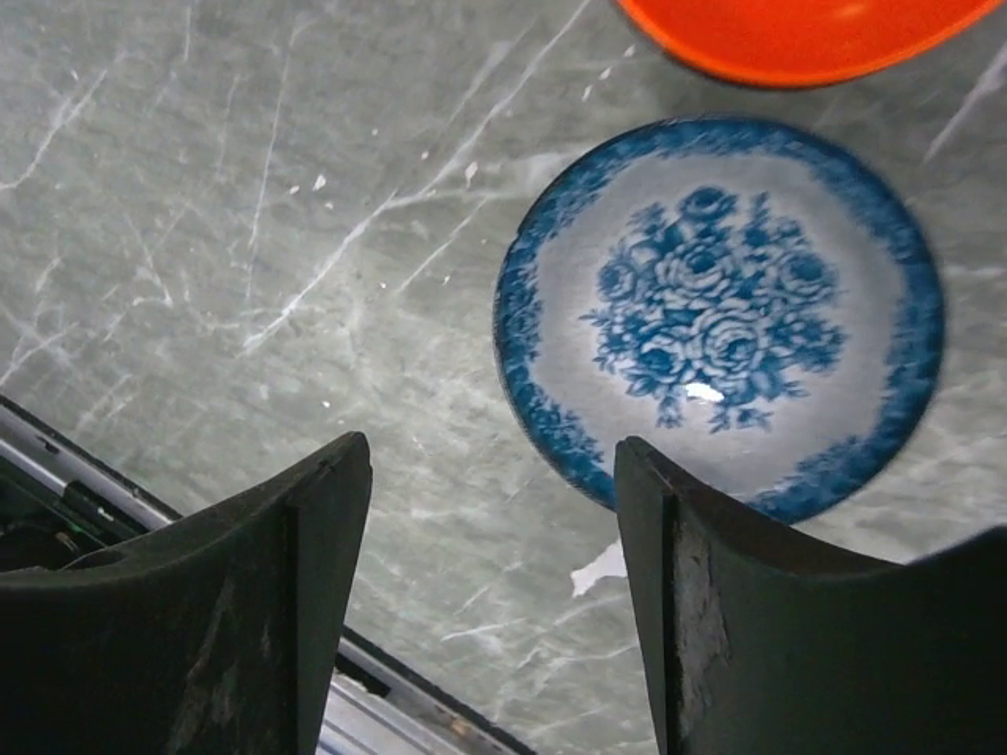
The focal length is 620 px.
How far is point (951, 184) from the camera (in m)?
0.205
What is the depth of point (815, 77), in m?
0.143
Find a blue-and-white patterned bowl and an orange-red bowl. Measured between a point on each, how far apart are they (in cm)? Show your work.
Blue-and-white patterned bowl: at (719, 307), depth ≈ 20.8 cm
Orange-red bowl: at (795, 32), depth ≈ 15.1 cm
Difference in the image plane ≈ 6.2 cm
Depth difference = 20.8 - 15.1 = 5.7 cm
Distance = √(difference in the image plane² + depth difference²) = √(6.2² + 5.7²) = 8.4 cm
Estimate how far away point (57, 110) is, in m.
0.282
